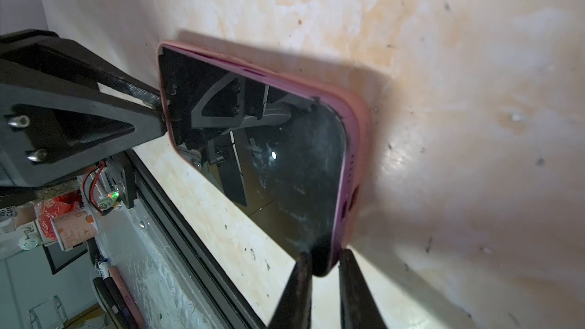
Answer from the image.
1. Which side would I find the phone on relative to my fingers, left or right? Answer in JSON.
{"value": "left"}
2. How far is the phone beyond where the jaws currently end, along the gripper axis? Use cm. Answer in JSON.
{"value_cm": 2.5}
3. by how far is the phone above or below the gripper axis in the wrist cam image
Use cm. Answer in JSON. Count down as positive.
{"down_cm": -4.3}
